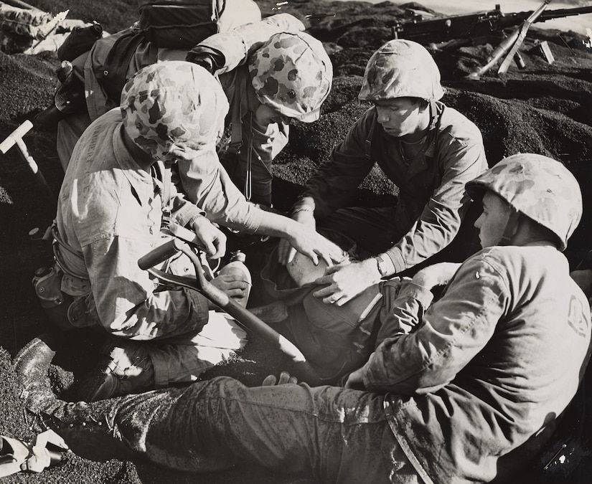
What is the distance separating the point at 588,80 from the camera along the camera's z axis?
731 cm

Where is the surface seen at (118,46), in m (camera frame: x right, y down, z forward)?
(-1.29, -1.42, 4.56)

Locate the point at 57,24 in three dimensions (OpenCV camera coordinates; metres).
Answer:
(-2.90, -2.66, 7.64)

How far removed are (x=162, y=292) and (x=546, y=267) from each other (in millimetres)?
1923

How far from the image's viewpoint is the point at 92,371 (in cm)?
350

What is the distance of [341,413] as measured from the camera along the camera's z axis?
2744mm

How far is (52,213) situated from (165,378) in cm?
203

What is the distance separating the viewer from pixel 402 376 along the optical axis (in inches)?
103

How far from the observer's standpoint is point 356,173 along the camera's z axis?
4.61m

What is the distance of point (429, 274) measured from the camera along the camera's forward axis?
3309 millimetres

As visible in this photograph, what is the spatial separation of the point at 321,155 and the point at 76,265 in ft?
9.07

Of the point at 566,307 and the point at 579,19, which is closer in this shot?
the point at 566,307

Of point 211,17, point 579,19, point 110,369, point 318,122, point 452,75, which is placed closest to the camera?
point 110,369

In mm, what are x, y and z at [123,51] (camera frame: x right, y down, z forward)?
(-1244, -1373, 4531)

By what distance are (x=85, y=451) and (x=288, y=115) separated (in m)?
2.38

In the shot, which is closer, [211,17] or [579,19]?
[211,17]

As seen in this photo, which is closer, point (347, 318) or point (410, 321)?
point (410, 321)

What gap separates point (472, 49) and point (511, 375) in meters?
7.13

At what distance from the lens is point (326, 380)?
11.7 ft

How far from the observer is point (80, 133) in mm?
4648

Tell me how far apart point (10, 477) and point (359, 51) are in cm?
672

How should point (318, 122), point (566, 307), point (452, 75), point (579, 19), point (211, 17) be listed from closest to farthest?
1. point (566, 307)
2. point (211, 17)
3. point (318, 122)
4. point (452, 75)
5. point (579, 19)

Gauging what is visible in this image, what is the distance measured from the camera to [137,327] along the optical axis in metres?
3.24
